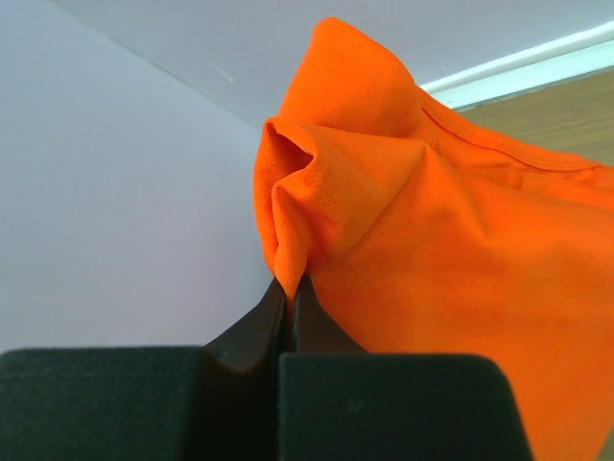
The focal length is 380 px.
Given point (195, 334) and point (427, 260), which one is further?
point (195, 334)

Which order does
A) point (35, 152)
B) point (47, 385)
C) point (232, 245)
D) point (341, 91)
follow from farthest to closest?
point (232, 245)
point (35, 152)
point (341, 91)
point (47, 385)

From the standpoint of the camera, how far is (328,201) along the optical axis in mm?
122

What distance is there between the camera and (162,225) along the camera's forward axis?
0.340 meters

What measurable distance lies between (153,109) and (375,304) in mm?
289

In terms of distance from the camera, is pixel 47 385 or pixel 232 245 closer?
pixel 47 385

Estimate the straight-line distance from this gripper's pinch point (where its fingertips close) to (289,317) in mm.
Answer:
48

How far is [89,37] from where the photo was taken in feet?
0.979

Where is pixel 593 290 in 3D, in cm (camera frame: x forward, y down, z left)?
(18.8, 2.8, -14.3)

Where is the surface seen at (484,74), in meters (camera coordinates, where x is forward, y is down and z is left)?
(0.315, -0.136, -0.149)

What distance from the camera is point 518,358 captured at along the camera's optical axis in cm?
17.9

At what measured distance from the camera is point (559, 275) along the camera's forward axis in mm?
185

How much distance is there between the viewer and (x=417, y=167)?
0.553ft

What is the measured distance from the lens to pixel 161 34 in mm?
300

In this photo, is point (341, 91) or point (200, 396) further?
point (341, 91)

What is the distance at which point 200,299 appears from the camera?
0.366 meters

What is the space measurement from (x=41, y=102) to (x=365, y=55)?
0.250m

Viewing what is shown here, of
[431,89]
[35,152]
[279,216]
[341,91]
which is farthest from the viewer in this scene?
[431,89]

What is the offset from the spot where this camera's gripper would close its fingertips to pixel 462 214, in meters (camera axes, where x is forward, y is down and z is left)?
(0.026, -0.028, -0.078)

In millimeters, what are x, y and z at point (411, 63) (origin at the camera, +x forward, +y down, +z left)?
(321, -147, -87)

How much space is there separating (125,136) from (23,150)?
7.7 centimetres

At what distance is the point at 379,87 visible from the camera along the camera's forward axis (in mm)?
148

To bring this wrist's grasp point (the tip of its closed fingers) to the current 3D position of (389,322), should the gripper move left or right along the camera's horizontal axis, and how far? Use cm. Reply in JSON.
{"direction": "right", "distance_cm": 4.0}

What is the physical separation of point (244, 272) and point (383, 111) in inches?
11.55

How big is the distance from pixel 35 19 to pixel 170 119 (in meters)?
0.117

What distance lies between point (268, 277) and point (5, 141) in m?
0.273

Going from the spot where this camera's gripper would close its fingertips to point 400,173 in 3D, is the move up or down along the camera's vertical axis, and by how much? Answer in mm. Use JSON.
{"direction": "up", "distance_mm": 44}
